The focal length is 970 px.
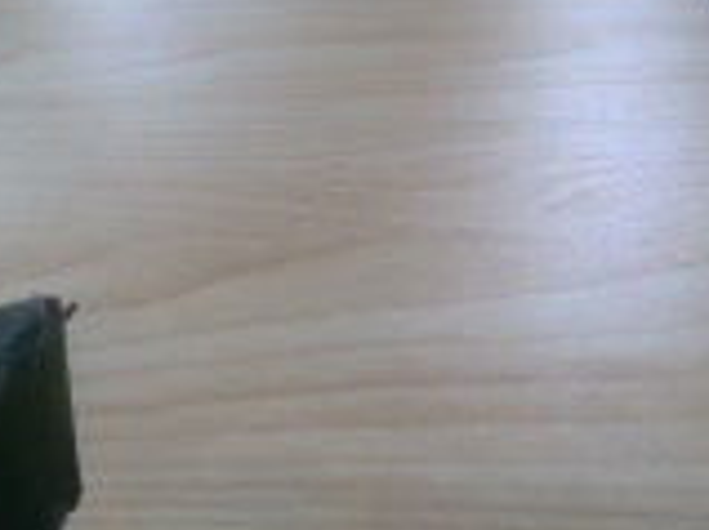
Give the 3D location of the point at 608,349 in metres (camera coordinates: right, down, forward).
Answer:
(0.048, 0.016, 0.180)

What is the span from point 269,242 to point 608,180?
3.12 inches

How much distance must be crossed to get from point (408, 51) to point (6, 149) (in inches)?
4.56

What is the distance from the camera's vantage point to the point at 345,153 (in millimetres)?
244

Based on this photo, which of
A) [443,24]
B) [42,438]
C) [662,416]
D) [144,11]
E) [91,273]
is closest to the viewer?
[42,438]

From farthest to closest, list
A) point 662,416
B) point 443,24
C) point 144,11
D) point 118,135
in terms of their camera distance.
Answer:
point 144,11 → point 443,24 → point 118,135 → point 662,416

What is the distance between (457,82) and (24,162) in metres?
0.118

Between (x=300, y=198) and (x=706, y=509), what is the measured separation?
0.119 m

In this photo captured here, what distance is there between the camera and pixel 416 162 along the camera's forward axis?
0.237m

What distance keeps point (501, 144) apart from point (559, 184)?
22 mm

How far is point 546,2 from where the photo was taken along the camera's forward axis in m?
0.305

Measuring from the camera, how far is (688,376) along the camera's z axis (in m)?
0.172

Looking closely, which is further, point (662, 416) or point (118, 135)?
point (118, 135)

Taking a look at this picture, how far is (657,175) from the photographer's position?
223 millimetres

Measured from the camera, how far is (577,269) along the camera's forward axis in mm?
199

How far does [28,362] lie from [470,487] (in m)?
0.091

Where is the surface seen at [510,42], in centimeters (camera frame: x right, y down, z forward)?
(4.6, -6.5, 28.5)

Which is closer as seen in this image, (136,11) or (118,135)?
(118,135)

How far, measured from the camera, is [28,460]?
0.085 meters

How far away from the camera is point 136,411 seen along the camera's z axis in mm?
179

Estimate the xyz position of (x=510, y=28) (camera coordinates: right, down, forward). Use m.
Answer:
(0.047, -0.071, 0.292)

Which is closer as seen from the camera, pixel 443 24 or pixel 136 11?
pixel 443 24

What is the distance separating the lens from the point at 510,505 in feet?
0.504
